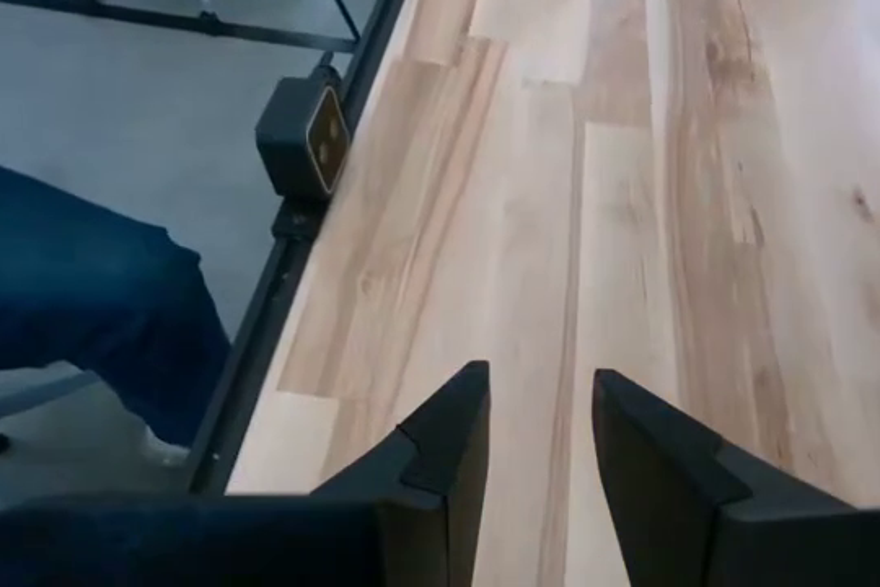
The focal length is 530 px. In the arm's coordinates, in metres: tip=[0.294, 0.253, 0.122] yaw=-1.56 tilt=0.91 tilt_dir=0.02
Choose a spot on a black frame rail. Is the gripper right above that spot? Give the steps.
Black frame rail: at (250, 356)
Where the gripper would land: (518, 504)
Error right in the picture ≈ -0.124 m
Error up in the picture ≈ 0.062 m
Picture right, in the arm's axes = (cos(yaw), sin(yaw)) = (cos(-1.56), sin(-1.56)) = (0.011, -1.000)
Picture up, in the arm's axes = (-sin(yaw), cos(yaw)) = (1.000, 0.011)
Move = error right × picture right + error up × picture up = -0.124 × (0.011, -1.000) + 0.062 × (1.000, 0.011) = (0.061, 0.125) m
Target = tip + move = (0.294, 0.253) + (0.061, 0.125) = (0.355, 0.378) m
Distance to move = √(0.061² + 0.125²) = 0.139 m
Lined up (within 0.02 m)? 0.139 ≥ 0.02, so no
